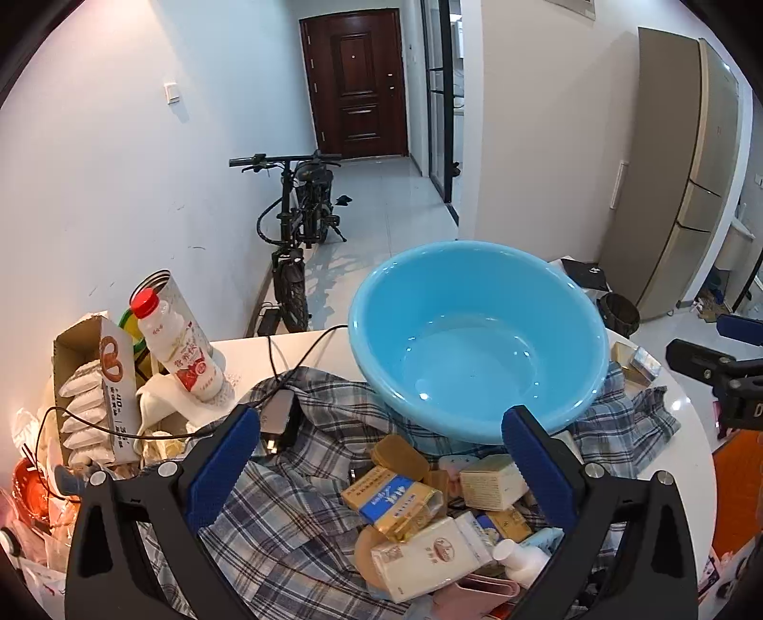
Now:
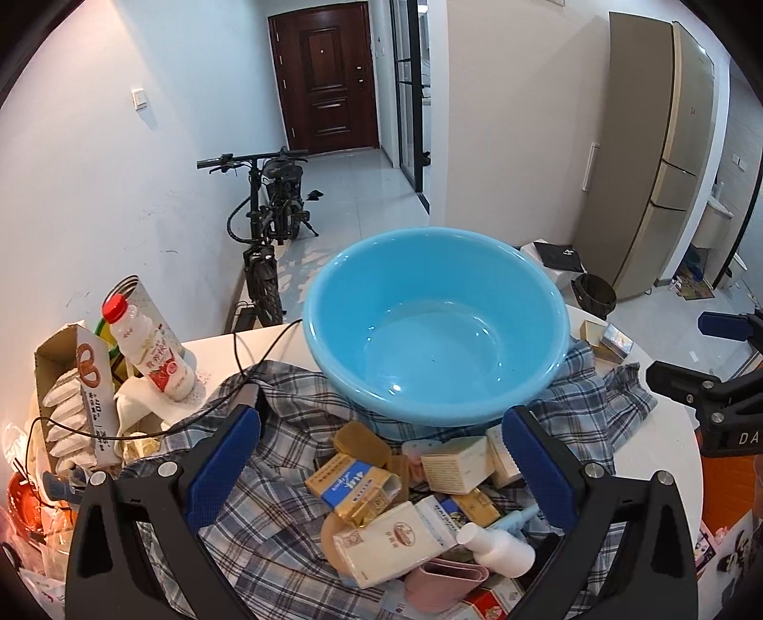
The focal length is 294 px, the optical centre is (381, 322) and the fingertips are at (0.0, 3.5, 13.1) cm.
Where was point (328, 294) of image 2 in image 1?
[373, 302]
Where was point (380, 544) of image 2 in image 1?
[419, 560]
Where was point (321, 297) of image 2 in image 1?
[367, 305]
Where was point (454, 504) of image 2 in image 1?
[488, 520]
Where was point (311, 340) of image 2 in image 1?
[356, 348]
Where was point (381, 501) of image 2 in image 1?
[424, 517]
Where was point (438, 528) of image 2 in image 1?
[475, 544]
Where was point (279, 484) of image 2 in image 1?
[311, 495]
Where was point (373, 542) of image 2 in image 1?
[412, 558]
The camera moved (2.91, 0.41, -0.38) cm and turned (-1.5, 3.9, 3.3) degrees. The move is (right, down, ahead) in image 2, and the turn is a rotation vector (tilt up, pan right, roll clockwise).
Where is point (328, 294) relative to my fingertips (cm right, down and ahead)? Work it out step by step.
In image 1: (373, 302)
Lens distortion: small
Without the rotation = (373, 302) rotated by (1.5, -3.9, -3.3) degrees = (352, 295)
Parallax in x = 352 - 328 = 24 px
Pixels from centre = 352 - 381 = -29 px
Depth = (focal length · move right - pixels from centre · move ahead) / parallax = (294 · 2.91 - (-29) · (-0.38)) / 24 = (855.54 - 11.02) / 24 = 844.52 / 24 = 35.2 cm
Right of the camera ≈ -6.5 cm
Down from the camera ≈ -3.4 cm
From the fingertips = (right, down, depth) - fingertips = (-6.5, -3.4, 35.2) - (0.0, 3.5, 13.1) = (-6.5, -6.9, 22.1) cm
Is that point where the fingertips would close? no
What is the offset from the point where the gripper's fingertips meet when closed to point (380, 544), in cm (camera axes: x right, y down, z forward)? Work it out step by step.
In image 1: (419, 560)
Lens distortion: too large to triangulate
Depth by eye ≈ 18.4 cm
Right of the camera ≈ -0.1 cm
Down from the camera ≈ 17.7 cm
From the fingertips = (right, down, depth) - fingertips = (-0.1, 17.7, 18.4) - (0.0, 3.5, 13.1) = (-0.1, 14.2, 5.3) cm
Is that point where the fingertips would close? no
